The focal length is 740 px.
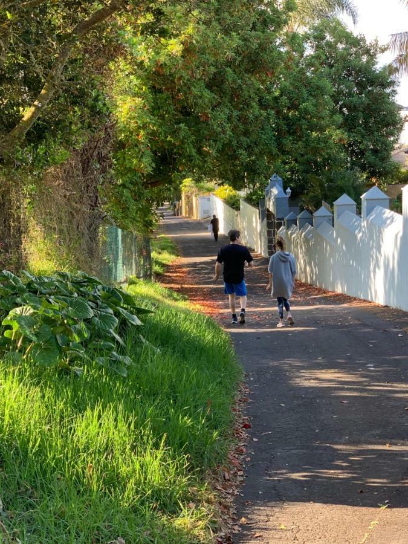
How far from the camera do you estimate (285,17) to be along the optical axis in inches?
782

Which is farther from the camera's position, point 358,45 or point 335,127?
point 358,45

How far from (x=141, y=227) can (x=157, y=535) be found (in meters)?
16.1

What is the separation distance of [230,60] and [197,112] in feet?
5.36

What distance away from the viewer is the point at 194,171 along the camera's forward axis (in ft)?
69.0

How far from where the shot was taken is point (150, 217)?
21.8m

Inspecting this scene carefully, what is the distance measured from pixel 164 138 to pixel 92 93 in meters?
8.00

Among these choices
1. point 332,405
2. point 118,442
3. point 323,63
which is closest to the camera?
point 118,442

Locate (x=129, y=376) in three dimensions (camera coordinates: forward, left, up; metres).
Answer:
(6.62, 0.67, -0.93)

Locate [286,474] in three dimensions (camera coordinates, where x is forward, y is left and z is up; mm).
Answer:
(5816, -645, -1586)

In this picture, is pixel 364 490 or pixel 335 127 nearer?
pixel 364 490

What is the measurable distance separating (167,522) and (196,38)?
12428 millimetres

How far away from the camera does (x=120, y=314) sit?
8.41 m

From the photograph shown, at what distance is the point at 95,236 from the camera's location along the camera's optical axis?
47.4 feet

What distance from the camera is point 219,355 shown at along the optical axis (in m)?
8.90

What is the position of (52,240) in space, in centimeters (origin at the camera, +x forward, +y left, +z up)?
(1284, 263, 55)

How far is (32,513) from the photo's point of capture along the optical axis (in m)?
4.15

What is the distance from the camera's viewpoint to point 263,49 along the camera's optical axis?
1852cm

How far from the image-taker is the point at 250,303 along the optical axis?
19109mm

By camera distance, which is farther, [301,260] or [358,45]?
[358,45]

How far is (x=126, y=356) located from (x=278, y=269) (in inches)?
265

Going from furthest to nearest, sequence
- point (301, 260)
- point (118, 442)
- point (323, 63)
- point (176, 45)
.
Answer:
1. point (323, 63)
2. point (301, 260)
3. point (176, 45)
4. point (118, 442)

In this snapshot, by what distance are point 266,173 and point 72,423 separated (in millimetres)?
15816
